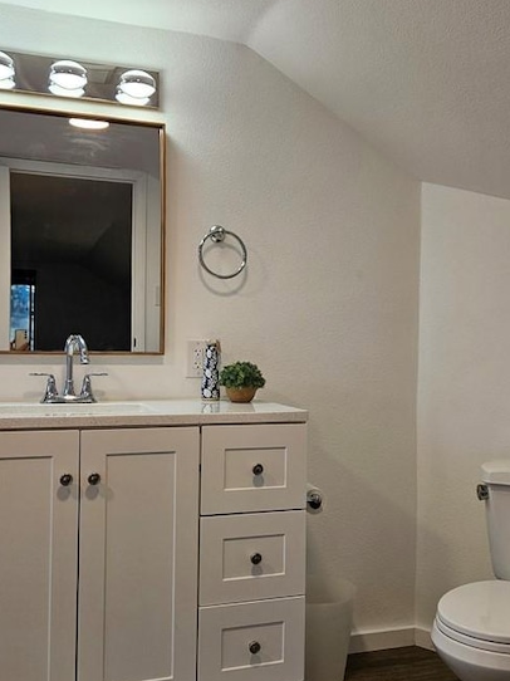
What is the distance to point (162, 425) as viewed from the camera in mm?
2139

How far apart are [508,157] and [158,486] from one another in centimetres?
147

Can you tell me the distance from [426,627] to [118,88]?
2256 mm

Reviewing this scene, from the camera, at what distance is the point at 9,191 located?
2.49 meters

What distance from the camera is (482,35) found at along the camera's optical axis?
199 cm

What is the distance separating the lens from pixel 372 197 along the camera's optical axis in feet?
9.51

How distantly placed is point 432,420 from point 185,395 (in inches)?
37.8

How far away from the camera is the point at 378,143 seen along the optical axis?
286 cm

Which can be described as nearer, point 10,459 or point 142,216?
point 10,459

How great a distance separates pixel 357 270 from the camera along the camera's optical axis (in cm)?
288

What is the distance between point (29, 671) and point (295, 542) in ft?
2.65

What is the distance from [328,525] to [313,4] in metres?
1.77

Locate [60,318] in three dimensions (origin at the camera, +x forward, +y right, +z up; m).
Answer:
(2.54, -0.63, 0.07)

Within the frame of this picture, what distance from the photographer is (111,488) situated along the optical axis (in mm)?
2083

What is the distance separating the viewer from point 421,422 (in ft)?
9.63

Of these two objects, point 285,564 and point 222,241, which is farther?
point 222,241

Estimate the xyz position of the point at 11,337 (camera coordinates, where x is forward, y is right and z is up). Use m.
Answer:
(2.48, -0.78, 0.01)

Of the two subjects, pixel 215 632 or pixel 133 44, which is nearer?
pixel 215 632

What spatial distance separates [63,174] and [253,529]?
131 centimetres

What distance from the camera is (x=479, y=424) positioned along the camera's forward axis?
8.93ft

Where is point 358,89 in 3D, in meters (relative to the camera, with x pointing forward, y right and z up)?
(2.60, 0.35, 0.85)
